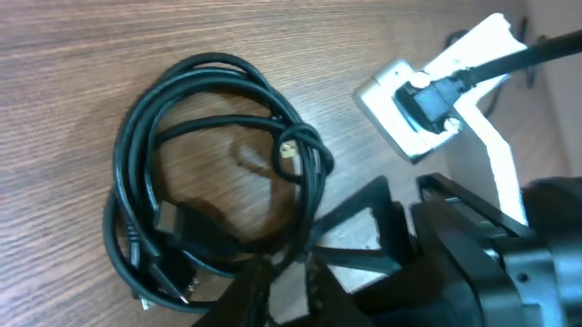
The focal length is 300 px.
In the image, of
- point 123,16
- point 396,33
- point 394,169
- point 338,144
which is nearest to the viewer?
point 123,16

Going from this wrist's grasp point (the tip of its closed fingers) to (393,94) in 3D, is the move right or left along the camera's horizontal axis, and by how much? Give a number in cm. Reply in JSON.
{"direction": "right", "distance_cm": 4.1}

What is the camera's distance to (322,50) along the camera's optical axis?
0.24 metres

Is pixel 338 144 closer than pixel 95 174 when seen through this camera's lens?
No

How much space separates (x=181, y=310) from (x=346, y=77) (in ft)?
0.70

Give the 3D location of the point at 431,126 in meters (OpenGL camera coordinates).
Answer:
(0.055, 0.015, -0.115)

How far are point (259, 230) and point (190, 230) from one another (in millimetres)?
58

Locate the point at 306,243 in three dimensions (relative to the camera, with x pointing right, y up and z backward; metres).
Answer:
(0.009, -0.052, -0.191)

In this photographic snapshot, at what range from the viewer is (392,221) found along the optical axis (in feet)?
0.62

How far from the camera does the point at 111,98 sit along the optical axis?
15.0cm

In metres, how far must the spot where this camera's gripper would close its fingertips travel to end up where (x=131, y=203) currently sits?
0.08

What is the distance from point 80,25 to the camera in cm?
14.6

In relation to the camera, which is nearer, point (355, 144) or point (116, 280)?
point (116, 280)

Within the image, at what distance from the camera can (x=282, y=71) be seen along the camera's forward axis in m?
0.22

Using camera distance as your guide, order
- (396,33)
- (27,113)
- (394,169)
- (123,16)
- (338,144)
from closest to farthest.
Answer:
(27,113)
(123,16)
(338,144)
(394,169)
(396,33)

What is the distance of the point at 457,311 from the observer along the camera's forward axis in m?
0.07

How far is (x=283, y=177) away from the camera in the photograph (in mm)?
204

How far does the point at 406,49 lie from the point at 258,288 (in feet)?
1.05

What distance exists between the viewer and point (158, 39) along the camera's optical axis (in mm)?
168

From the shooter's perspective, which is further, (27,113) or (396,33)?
(396,33)

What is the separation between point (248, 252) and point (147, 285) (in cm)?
6.2

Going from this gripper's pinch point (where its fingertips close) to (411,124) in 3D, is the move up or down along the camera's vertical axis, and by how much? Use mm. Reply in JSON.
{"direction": "up", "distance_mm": 50}

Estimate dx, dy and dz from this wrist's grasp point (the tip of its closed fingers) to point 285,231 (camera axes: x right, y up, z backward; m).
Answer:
(-0.003, -0.011, -0.102)

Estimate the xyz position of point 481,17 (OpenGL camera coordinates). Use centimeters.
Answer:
(30.3, 23.4, -46.5)

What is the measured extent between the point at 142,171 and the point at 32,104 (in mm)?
55

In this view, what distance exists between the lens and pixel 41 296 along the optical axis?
0.413 ft

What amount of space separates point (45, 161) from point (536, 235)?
20.2cm
